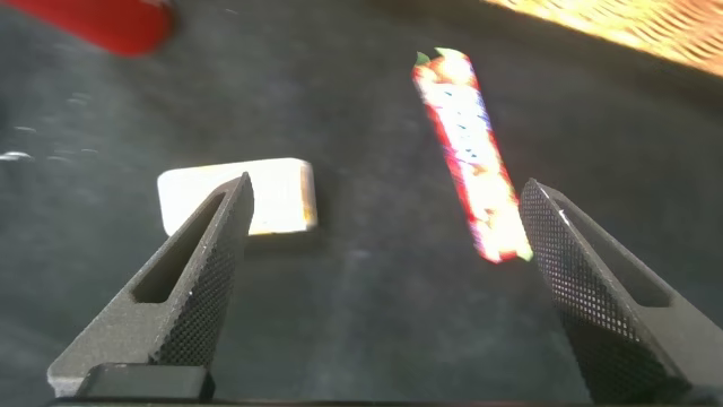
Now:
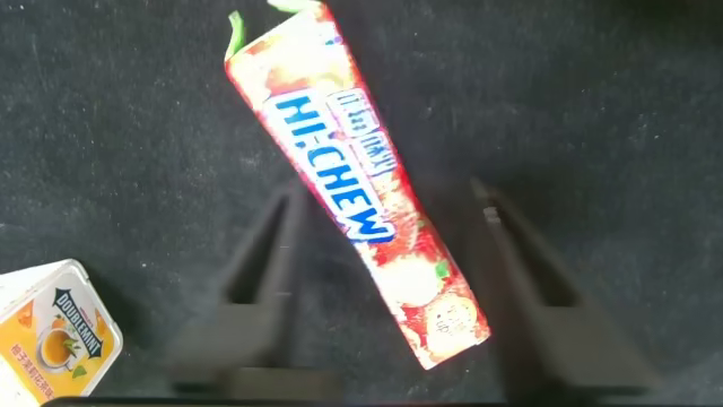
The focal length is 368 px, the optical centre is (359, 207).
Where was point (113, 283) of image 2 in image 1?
[321, 180]
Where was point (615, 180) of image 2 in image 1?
[611, 166]
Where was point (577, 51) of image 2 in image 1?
[586, 93]
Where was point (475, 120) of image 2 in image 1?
[531, 120]
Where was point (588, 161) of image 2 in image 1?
[594, 152]
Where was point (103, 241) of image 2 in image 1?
[326, 155]
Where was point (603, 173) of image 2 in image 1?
[604, 161]
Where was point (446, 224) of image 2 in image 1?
[511, 176]
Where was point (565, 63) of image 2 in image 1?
[579, 98]
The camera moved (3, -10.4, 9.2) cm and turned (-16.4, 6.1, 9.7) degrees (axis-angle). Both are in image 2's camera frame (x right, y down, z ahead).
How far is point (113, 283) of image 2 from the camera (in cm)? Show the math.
Match in image 1: (321, 180)
Lens distortion: small
With the camera's turn undone = (321, 180) rotated by (16.4, -6.1, -9.7) degrees = (263, 79)
Shift in y = 79 - 283 = -204 px
Pixels from centre = 79 - 207 = -128 px
Depth = (focal length * move down - pixels from centre * move ahead) / shift = (368 * (-10.4) - (-128) * 9.2) / (-204) = (-3827.2 - (-1177.6)) / (-204) = -2649.6 / (-204) = 13.0 cm
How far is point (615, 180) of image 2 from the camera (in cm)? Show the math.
Match in image 1: (611, 166)
Lens distortion: small
With the camera's turn undone = (611, 166) rotated by (16.4, -6.1, -9.7) degrees = (557, 18)
Shift in y = 18 - 180 = -162 px
Pixels from centre = 18 - 207 = -189 px
Depth = (focal length * move down - pixels from centre * move ahead) / shift = (368 * (-10.4) - (-189) * 9.2) / (-162) = (-3827.2 - (-1738.8)) / (-162) = -2088.4 / (-162) = 12.9 cm
